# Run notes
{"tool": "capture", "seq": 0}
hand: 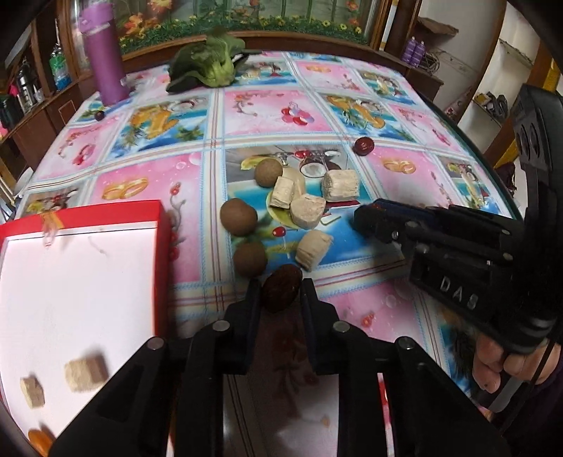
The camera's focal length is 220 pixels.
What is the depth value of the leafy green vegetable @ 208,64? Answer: 229 mm from the camera.
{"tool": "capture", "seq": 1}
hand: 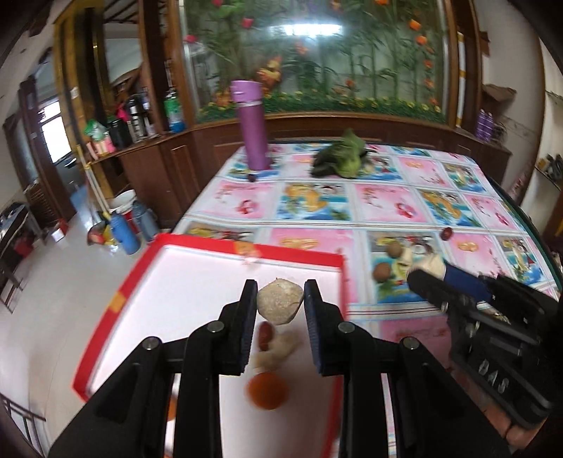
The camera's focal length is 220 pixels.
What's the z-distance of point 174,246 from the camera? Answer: The camera is 298 mm from point 174,246.
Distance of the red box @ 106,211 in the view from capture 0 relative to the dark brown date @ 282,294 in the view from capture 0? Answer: Just about 136 mm.
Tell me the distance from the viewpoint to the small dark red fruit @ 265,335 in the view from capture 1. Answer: The small dark red fruit @ 265,335 in the view from capture 1 sits about 188 mm away.
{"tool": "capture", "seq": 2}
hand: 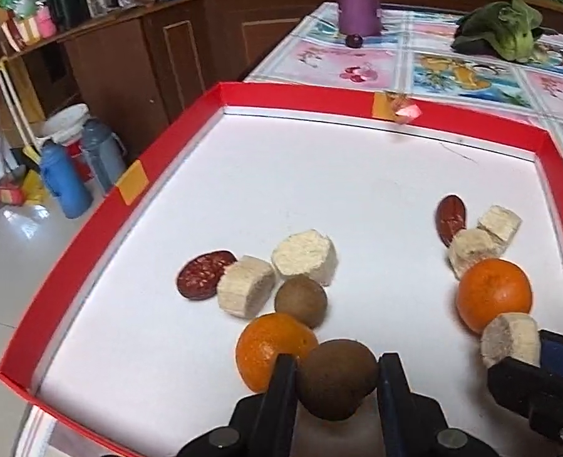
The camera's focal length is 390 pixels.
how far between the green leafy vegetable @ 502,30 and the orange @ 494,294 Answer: My estimate is 422 mm.
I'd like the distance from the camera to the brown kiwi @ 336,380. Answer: Close to 103 mm.
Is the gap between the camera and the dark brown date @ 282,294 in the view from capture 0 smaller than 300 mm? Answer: yes
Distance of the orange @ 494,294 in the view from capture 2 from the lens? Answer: Roughly 134 mm from the viewpoint.
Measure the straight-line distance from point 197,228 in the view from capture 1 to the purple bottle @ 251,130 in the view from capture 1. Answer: Approximately 259 mm.
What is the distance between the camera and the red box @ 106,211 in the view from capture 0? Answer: 119 mm or so.
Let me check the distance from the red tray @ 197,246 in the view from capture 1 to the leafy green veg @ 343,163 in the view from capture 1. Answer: Close to 324 mm.
